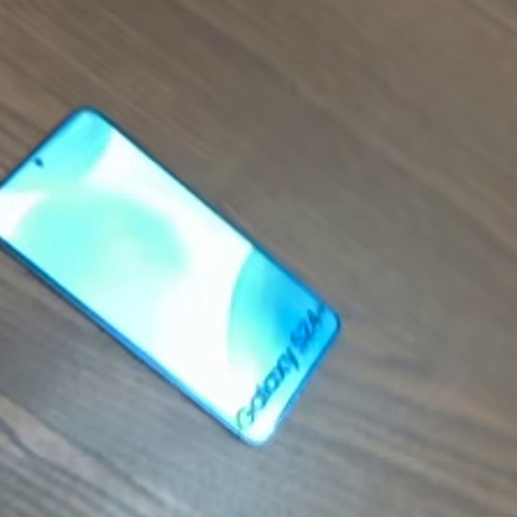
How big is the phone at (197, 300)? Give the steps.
Physical size ≈ 15.9 cm
Opposite edges: (28, 159), (301, 387)
Size in pixels = √((301 − 28)² + (387 − 159)²) = 356 px
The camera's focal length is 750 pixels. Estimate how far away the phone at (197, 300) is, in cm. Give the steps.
Depth = focal length × physical size / size in pixels = 750 × 15.9 / 356 = 33.5 cm
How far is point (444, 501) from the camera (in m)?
0.370
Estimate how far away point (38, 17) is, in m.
0.356
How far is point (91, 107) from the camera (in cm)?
34.6
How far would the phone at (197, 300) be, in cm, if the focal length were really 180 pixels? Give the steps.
Depth = focal length × physical size / size in pixels = 180 × 15.9 / 356 = 8.0 cm
